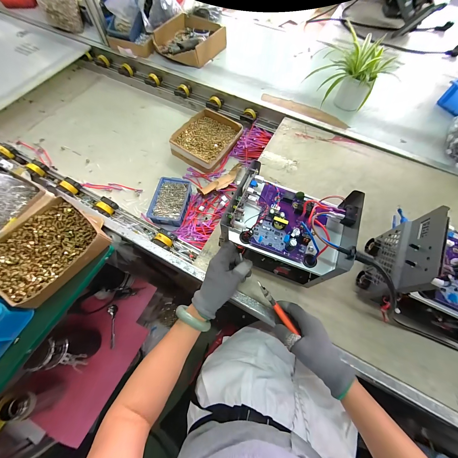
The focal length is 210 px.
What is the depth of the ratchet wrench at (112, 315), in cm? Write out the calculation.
Opposite edges: (114, 304), (110, 348)
Actual span parallel to the image plane ≈ 17.2 cm
Span in the image = √((114 − 110)² + (348 − 304)²) = 44 px
Depth = focal length × actual span ÷ span in the image = 210 × 17.2 ÷ 44 = 82.1 cm
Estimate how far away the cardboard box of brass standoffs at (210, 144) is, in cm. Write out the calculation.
Opposite edges: (222, 115), (189, 165)
Actual span parallel to the image plane ≈ 21.9 cm
Span in the image = √((222 − 189)² + (165 − 115)²) = 60 px
Depth = focal length × actual span ÷ span in the image = 210 × 21.9 ÷ 60 = 76.7 cm
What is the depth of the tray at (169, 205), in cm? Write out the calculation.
Opposite edges: (176, 178), (160, 225)
Actual span parallel to the image plane ≈ 15.2 cm
Span in the image = √((176 − 160)² + (225 − 178)²) = 50 px
Depth = focal length × actual span ÷ span in the image = 210 × 15.2 ÷ 50 = 63.8 cm
